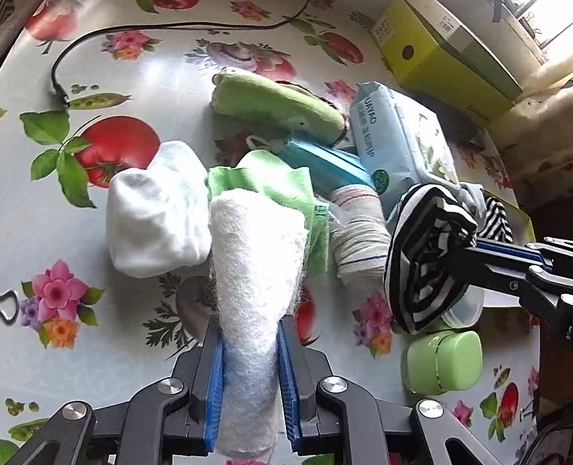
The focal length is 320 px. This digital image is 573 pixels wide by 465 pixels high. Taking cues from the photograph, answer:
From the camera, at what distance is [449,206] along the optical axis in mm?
145

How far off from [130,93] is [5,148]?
0.384 ft

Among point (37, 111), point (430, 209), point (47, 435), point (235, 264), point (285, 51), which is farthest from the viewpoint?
point (285, 51)

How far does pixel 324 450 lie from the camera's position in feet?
0.221

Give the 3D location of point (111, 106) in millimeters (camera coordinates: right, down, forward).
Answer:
(-141, -107, 218)

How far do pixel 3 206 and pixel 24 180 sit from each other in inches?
1.03

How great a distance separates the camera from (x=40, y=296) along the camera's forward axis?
155mm

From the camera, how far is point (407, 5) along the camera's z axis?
1.252 feet

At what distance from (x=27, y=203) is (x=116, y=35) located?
0.656ft

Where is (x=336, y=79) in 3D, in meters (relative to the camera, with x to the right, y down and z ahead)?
(0.066, -0.187, 0.355)

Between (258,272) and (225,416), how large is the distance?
5.3 cm

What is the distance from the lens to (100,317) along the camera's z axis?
0.555 feet

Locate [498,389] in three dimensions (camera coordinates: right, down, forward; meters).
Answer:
(0.290, 0.201, 0.313)

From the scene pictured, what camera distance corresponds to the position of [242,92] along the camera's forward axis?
21.8 cm

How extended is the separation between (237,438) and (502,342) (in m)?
0.411

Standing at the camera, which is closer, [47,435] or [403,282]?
[47,435]

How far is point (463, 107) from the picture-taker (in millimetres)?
482

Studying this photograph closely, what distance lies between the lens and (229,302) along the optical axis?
4.02 inches

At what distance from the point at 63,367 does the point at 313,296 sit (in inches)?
7.30

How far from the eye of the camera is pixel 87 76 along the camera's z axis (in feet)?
0.708

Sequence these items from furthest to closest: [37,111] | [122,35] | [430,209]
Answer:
1. [122,35]
2. [37,111]
3. [430,209]

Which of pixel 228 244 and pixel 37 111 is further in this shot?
pixel 37 111

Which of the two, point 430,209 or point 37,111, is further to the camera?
point 37,111
